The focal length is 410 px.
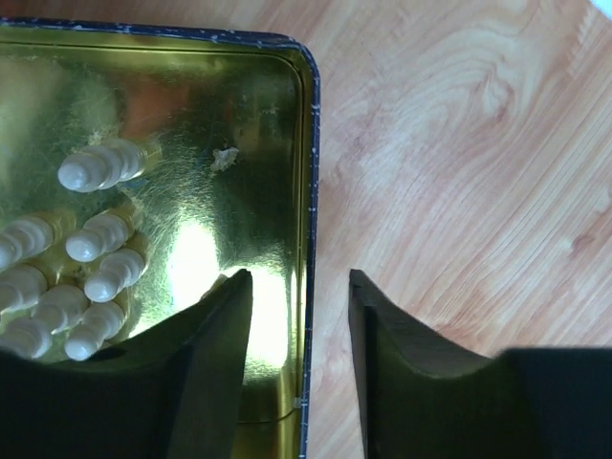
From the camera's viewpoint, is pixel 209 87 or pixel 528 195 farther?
pixel 528 195

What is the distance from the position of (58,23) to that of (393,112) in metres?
0.131

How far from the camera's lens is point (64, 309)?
0.162 meters

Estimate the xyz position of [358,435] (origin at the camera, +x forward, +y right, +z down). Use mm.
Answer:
(214, 27, 108)

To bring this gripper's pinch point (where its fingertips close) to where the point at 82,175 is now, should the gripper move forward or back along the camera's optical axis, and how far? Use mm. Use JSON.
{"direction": "back", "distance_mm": 24}

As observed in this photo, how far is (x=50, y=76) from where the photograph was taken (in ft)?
0.516

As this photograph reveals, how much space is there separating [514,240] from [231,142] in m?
0.136

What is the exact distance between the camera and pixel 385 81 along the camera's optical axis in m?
0.167

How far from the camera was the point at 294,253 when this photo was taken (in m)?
0.183

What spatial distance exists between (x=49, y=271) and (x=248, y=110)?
105 millimetres

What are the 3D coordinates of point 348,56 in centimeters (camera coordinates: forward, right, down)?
(16.4, 1.7, -6.9)

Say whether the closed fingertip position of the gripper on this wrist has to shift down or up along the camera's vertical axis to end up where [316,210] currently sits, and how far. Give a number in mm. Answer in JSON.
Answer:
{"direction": "up", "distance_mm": 27}

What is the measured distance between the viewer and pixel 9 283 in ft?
0.516

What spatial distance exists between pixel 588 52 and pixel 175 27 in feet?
0.555

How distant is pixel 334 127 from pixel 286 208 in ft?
0.130

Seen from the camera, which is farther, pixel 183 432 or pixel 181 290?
pixel 181 290

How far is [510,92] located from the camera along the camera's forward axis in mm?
171

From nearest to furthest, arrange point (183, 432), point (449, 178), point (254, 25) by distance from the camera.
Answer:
point (183, 432)
point (254, 25)
point (449, 178)

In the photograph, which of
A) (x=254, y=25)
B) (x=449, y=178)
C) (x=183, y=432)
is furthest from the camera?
(x=449, y=178)

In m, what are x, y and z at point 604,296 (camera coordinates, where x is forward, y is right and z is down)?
(0.201, 0.150, 0.034)

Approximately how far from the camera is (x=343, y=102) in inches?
6.62

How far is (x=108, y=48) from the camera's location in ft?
0.512

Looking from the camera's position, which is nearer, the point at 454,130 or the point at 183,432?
the point at 183,432

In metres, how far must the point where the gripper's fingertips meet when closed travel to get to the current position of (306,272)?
0.036

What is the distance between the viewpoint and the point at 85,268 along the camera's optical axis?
0.173m

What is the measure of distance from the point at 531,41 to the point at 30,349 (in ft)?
0.732

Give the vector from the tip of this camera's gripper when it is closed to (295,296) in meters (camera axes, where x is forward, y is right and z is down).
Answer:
(0.040, -0.002, 0.012)
